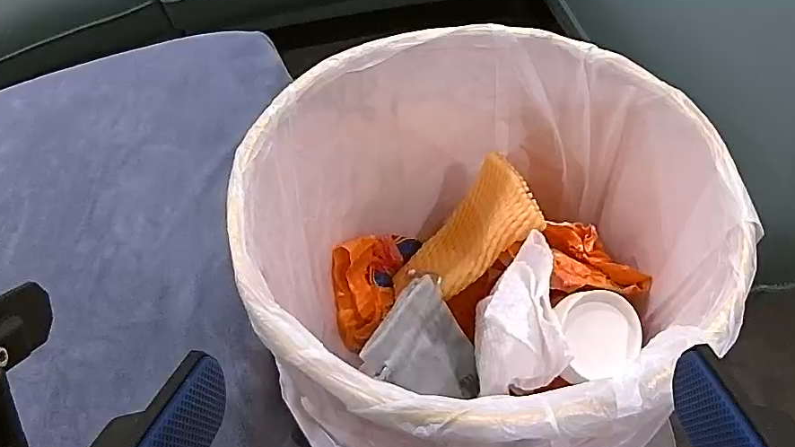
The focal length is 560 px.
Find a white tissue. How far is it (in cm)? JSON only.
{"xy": [524, 354], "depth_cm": 26.8}
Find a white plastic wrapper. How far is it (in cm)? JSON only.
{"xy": [374, 144], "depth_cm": 35.5}
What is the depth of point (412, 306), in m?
0.321
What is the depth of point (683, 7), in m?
0.589
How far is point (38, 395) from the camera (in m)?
0.260
